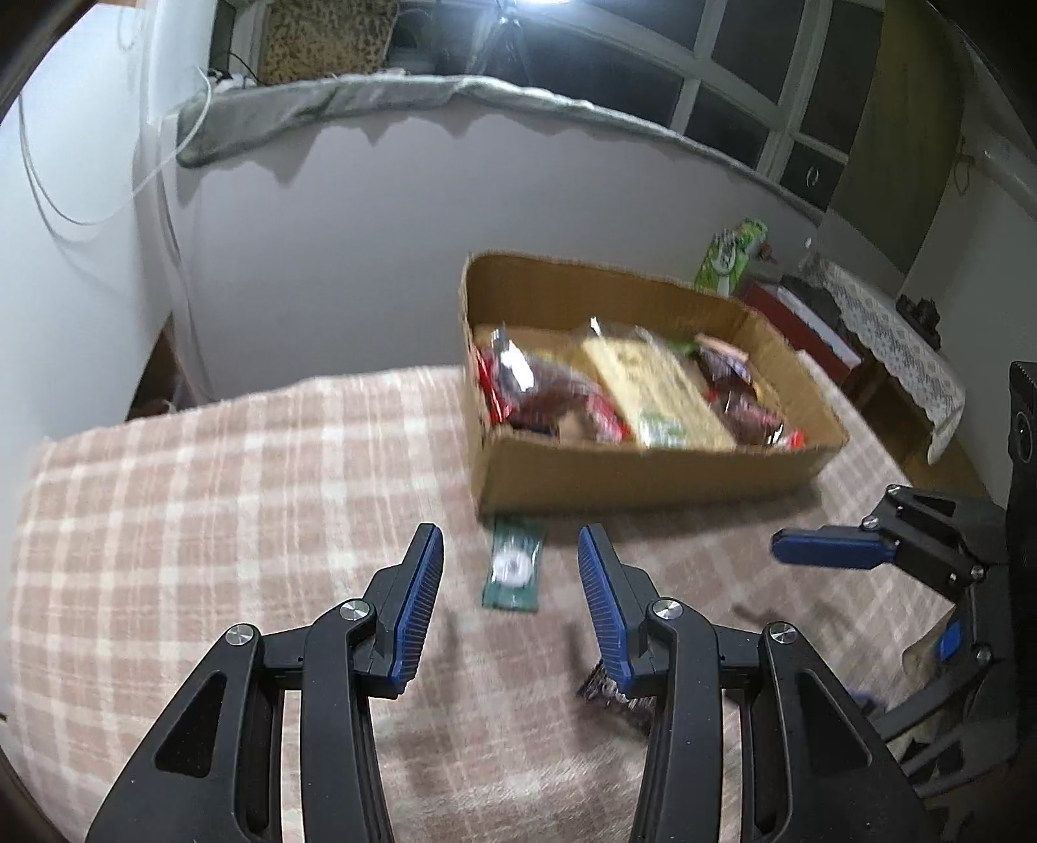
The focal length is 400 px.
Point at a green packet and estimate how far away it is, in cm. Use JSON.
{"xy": [512, 578], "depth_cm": 17.4}
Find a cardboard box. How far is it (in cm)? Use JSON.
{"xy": [520, 472], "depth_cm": 16.3}
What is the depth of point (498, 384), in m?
0.172
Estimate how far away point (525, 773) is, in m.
0.116
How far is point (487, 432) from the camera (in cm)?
15.2
